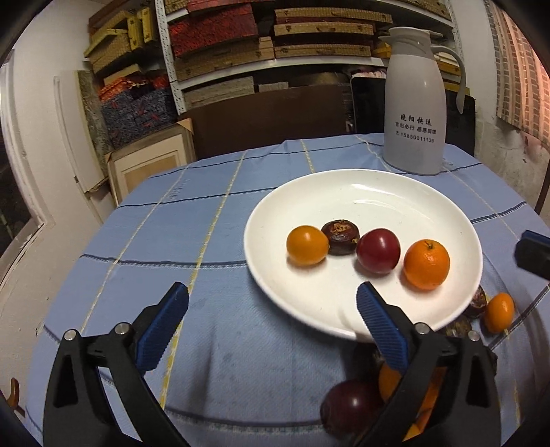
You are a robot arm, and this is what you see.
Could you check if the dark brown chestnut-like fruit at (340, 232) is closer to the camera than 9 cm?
No

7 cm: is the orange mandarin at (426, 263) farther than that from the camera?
Yes

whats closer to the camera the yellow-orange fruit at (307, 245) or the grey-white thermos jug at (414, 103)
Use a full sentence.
Of the yellow-orange fruit at (307, 245) and the grey-white thermos jug at (414, 103), the one in front from the camera's view is the yellow-orange fruit.

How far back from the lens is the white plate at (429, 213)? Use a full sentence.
Looking through the camera, the white plate at (429, 213) is about 21.9 cm away.

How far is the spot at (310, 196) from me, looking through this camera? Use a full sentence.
The spot at (310, 196) lies at roughly 28.4 cm from the camera.

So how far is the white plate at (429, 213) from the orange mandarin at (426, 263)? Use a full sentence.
As the crow flies, the white plate at (429, 213) to the orange mandarin at (426, 263) is 12.7 cm.

